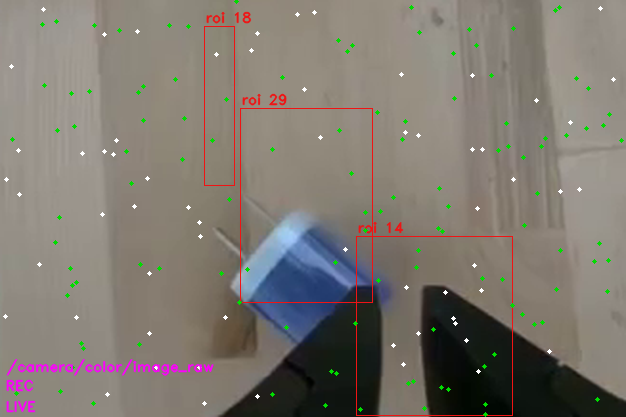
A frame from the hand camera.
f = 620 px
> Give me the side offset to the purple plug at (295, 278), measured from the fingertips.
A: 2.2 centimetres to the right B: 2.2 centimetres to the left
B: 2.2 centimetres to the left
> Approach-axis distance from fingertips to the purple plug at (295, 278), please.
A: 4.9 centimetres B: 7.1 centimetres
A: 4.9 centimetres
